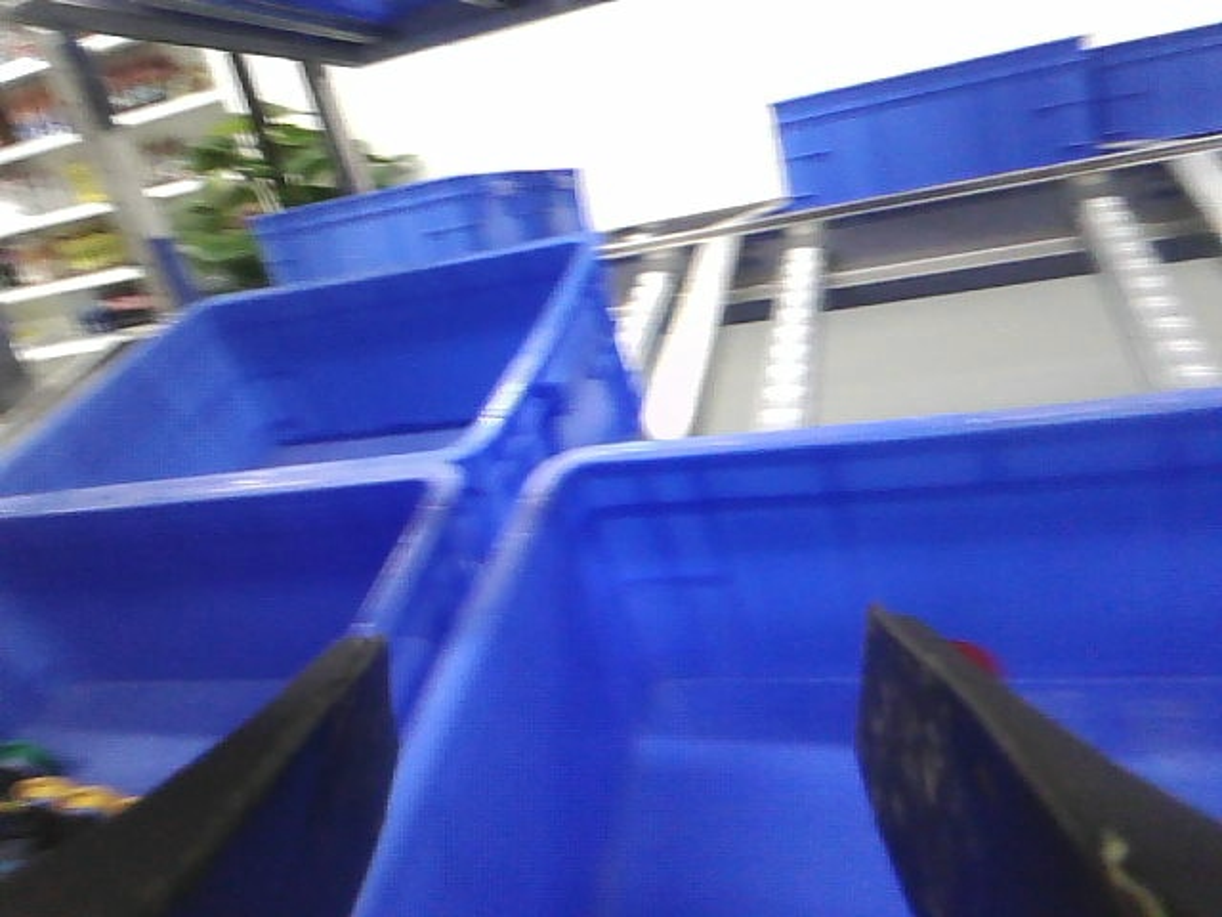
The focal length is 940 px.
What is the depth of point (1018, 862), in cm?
8.0
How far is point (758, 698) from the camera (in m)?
0.524
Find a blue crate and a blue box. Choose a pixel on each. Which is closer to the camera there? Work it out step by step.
Blue crate: at (1003, 113), depth ≈ 134.1 cm
Blue box: at (422, 224), depth ≈ 163.4 cm
Comparison: 134.1 < 163.4
Answer: blue crate
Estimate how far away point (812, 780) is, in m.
0.477
